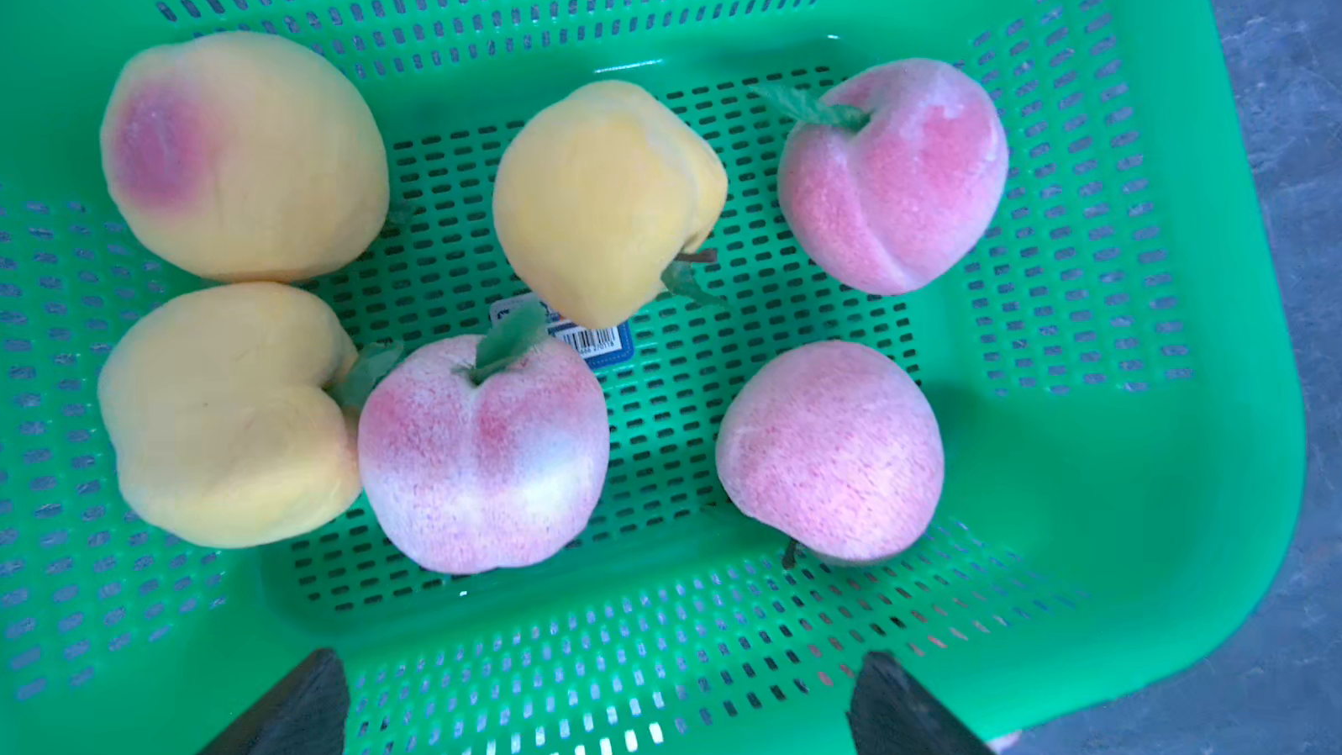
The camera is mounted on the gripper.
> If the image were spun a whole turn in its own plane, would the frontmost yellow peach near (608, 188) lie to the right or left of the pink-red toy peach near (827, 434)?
left
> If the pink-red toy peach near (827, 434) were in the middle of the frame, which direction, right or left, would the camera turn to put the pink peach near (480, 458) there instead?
left
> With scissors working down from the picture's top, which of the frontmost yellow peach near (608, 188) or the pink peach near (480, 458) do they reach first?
the frontmost yellow peach
